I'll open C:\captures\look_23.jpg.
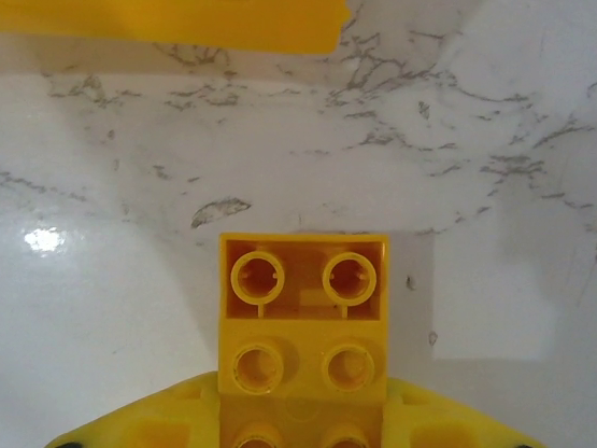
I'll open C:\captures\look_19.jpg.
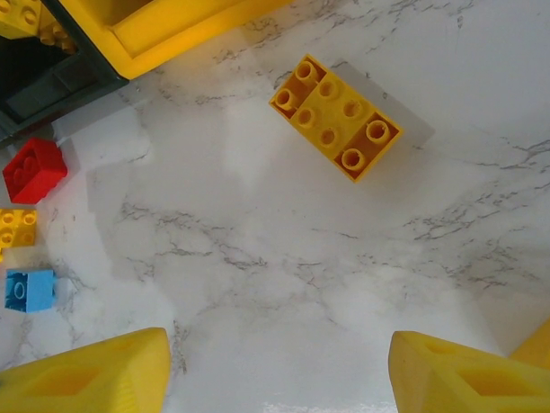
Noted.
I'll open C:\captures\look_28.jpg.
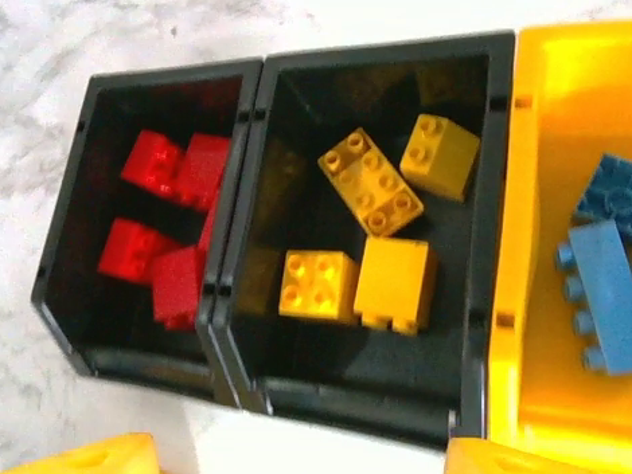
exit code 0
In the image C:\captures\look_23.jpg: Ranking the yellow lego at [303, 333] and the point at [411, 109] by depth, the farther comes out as the point at [411, 109].
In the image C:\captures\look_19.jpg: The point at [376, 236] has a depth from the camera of 175mm.
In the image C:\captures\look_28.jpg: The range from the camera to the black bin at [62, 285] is 296mm.
